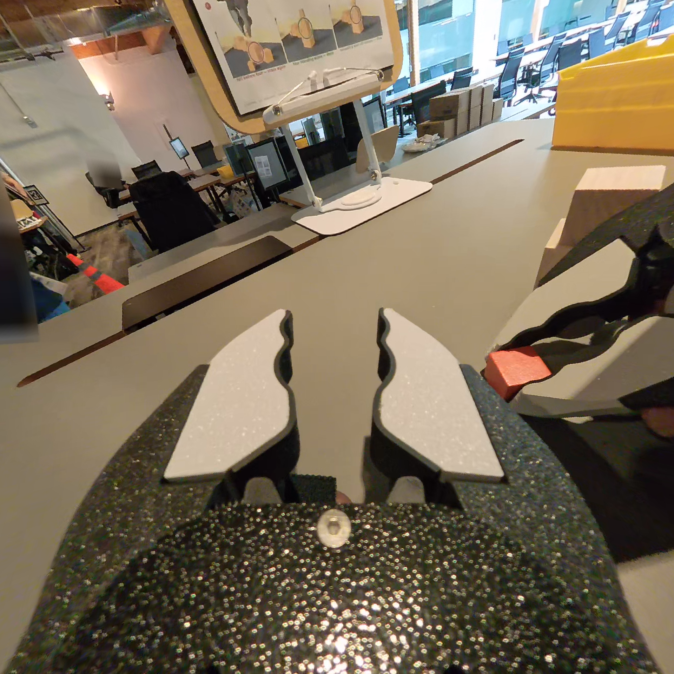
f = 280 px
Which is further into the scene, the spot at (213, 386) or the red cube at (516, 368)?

red cube at (516, 368)

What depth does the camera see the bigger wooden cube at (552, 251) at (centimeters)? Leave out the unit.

20.5

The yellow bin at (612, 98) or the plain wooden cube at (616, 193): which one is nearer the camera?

plain wooden cube

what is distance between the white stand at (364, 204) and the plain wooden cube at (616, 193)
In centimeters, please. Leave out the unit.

36.4

